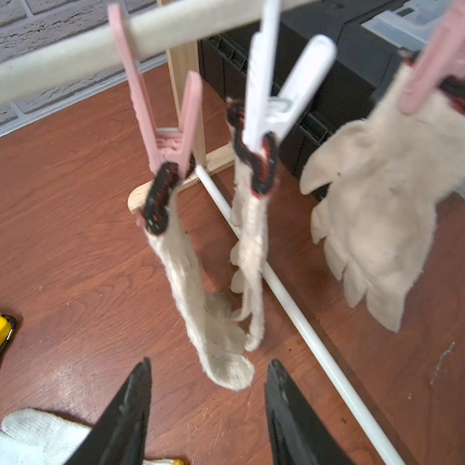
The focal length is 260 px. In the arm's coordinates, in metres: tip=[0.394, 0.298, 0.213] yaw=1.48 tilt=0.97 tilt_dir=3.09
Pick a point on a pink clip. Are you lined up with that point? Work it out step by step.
Pink clip: at (464, 55)
Spot straight below the gripper: (219, 380)
Error right in the image ≈ 0.115 m
Error up in the image ≈ 0.120 m
Image right, in the arm's axes = (cos(yaw), sin(yaw)) = (cos(1.48), sin(1.48)) = (0.091, 0.996)
Image up, in the arm's axes = (-sin(yaw), cos(yaw)) = (-0.996, 0.091)
Move = error right * image right + error up * image up = 0.115 * (0.091, 0.996) + 0.120 * (-0.996, 0.091) = (-0.109, 0.125) m
Target = tip + move = (0.394, 0.298) + (-0.109, 0.125) = (0.285, 0.423) m
Length of the move = sqrt((-0.109)^2 + 0.125^2) = 0.166 m
Lined up (within 0.02 m)? 0.166 >= 0.02, so no
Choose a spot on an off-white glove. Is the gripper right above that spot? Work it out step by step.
Off-white glove: at (394, 160)
Spot straight below the gripper: (219, 380)
Error right in the image ≈ 0.112 m
Error up in the image ≈ 0.113 m
Image right, in the arm's axes = (cos(yaw), sin(yaw)) = (cos(1.48), sin(1.48)) = (0.091, 0.996)
Image up, in the arm's axes = (-sin(yaw), cos(yaw)) = (-0.996, 0.091)
Move = error right * image right + error up * image up = 0.112 * (0.091, 0.996) + 0.113 * (-0.996, 0.091) = (-0.102, 0.122) m
Target = tip + move = (0.394, 0.298) + (-0.102, 0.122) = (0.292, 0.420) m
Length of the move = sqrt((-0.102)^2 + 0.122^2) = 0.159 m
Lined up (within 0.02 m)? 0.159 >= 0.02, so no
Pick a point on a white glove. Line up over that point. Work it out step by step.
White glove: at (37, 438)
Spot straight below the gripper: (219, 380)
Error right in the image ≈ -0.173 m
Error up in the image ≈ -0.048 m
Image right, in the arm's axes = (cos(yaw), sin(yaw)) = (cos(1.48), sin(1.48)) = (0.091, 0.996)
Image up, in the arm's axes = (-sin(yaw), cos(yaw)) = (-0.996, 0.091)
Move = error right * image right + error up * image up = -0.173 * (0.091, 0.996) + (-0.048) * (-0.996, 0.091) = (0.032, -0.177) m
Target = tip + move = (0.394, 0.298) + (0.032, -0.177) = (0.426, 0.121) m
Length of the move = sqrt(0.032^2 + (-0.177)^2) = 0.180 m
Lined up to begin with (within 0.02 m)? 0.180 >= 0.02, so no
